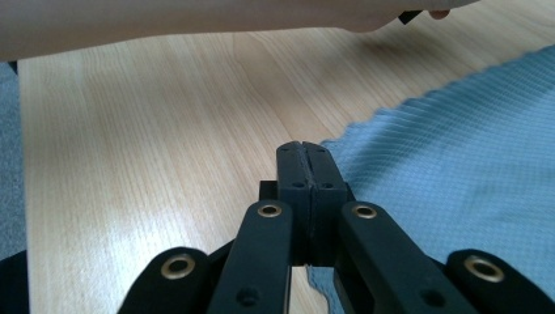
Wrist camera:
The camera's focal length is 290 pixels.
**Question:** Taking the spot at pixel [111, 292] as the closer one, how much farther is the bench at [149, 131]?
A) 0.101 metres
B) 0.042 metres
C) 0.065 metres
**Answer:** B)

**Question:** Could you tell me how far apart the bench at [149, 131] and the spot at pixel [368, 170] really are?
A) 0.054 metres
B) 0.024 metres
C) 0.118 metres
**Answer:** C)

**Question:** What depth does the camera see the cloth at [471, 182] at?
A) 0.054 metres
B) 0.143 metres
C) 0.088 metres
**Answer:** B)

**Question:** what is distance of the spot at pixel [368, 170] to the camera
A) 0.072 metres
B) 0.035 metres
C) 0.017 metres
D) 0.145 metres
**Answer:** D)

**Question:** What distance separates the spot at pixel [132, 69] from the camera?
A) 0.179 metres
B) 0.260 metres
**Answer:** A)

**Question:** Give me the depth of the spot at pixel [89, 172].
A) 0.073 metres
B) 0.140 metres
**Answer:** B)

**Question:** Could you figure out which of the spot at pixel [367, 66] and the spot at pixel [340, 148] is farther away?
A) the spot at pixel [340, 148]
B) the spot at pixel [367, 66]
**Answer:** B)

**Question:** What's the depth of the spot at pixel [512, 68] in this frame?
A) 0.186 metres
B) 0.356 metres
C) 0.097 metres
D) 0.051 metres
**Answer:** A)

